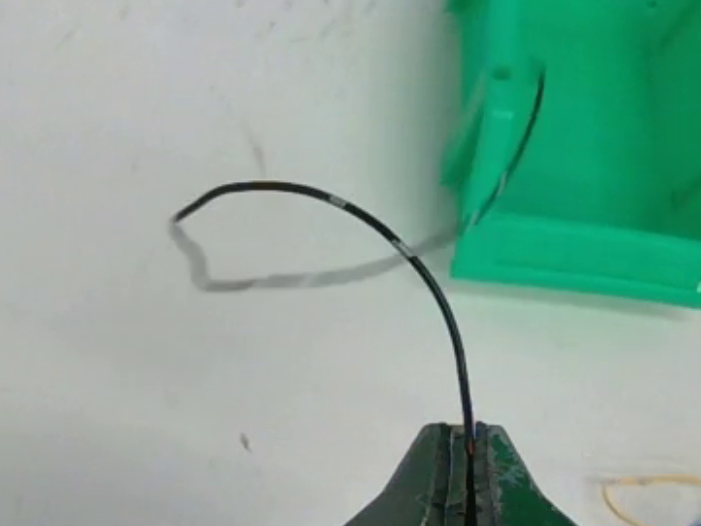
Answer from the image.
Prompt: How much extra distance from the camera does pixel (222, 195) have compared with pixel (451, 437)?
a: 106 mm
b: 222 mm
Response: b: 222 mm

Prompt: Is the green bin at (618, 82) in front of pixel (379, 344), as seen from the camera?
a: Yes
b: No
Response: b: No

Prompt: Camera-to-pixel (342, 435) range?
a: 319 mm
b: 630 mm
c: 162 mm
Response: a: 319 mm

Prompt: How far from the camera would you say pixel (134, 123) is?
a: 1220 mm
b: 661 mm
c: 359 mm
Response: c: 359 mm

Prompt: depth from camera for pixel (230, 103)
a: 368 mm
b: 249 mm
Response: a: 368 mm

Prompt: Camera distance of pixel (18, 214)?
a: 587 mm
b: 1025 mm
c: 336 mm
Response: c: 336 mm

